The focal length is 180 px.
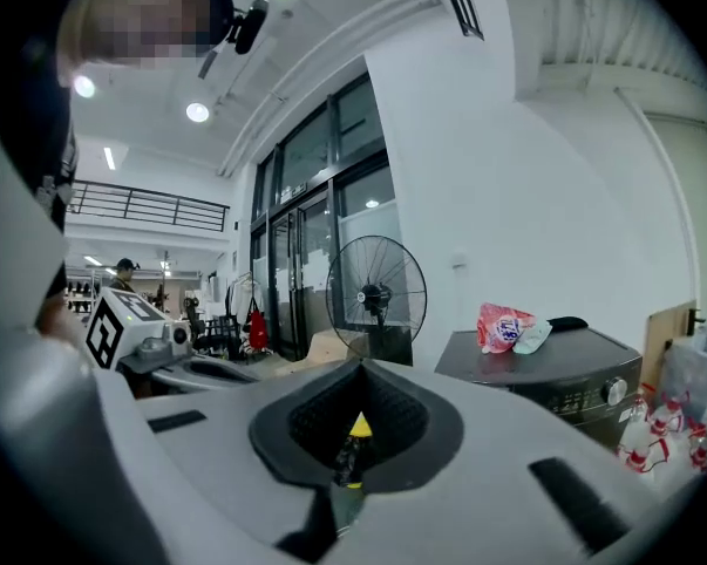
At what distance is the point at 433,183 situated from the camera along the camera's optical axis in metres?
1.11

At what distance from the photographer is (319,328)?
2349mm

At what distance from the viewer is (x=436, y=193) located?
1.10m

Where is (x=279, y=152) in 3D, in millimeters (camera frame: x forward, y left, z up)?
(3383, 1756, 3003)

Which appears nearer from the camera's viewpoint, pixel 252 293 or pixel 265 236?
pixel 252 293

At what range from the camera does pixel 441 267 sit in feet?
3.65

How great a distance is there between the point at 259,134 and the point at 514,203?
508.2cm

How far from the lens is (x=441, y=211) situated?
1.09 m

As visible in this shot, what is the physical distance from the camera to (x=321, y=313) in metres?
2.32

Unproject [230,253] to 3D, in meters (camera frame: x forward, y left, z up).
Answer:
(3.875, 3.062, 0.685)

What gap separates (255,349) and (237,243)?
242.8 centimetres

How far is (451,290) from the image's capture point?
1.07m

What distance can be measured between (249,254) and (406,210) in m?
3.70

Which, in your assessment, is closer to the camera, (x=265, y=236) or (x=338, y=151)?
(x=338, y=151)

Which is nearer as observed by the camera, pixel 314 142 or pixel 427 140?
pixel 427 140

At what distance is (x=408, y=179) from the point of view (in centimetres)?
121.3

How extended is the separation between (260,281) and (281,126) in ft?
11.28

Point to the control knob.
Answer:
(617, 392)
